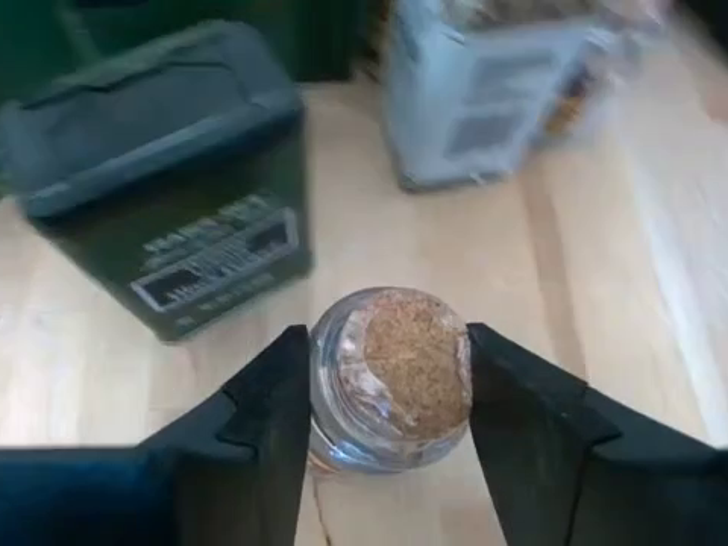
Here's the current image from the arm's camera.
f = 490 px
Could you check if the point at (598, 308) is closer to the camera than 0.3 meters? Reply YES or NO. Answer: YES
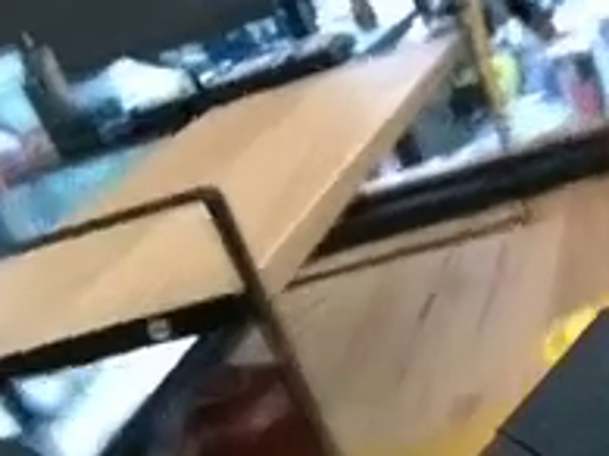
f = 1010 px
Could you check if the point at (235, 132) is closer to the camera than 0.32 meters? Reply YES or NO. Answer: NO
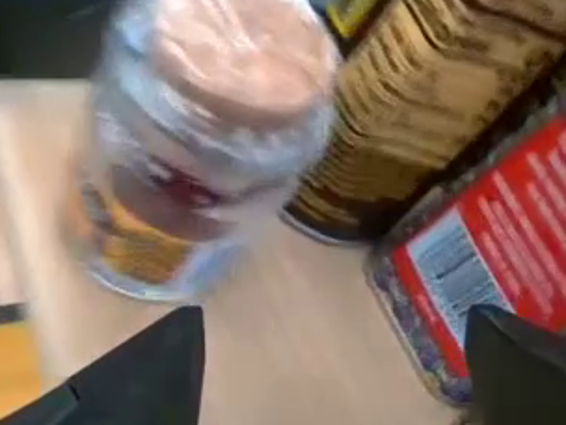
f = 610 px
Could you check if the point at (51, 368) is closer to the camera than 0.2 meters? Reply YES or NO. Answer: YES
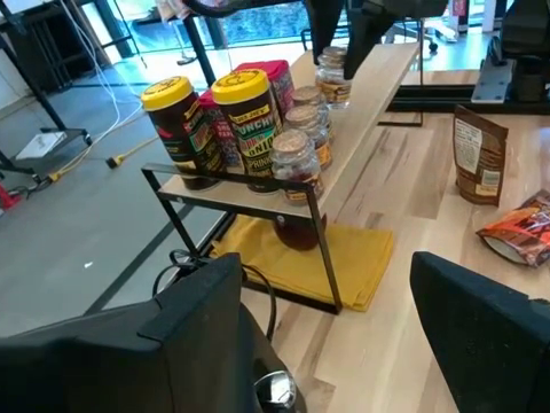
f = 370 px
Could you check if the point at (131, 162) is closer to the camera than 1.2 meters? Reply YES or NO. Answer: NO
